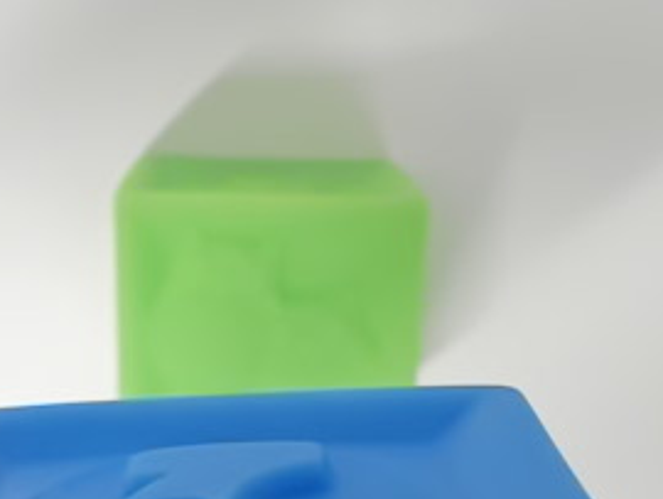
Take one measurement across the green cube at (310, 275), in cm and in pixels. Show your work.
Actual size ≈ 5.3 cm
Edges: (119, 275), (423, 275)
Apparent size = 423 − 119 = 304 px
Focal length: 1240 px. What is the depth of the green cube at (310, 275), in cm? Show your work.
Depth = focal length × actual size ÷ apparent size = 1240 × 5.3 ÷ 304 = 21.6 cm
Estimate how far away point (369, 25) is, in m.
0.255
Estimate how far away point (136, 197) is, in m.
0.213
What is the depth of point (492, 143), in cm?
26.1
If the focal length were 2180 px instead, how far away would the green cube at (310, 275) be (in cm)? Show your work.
Depth = focal length × actual size ÷ apparent size = 2180 × 5.3 ÷ 304 = 38.0 cm
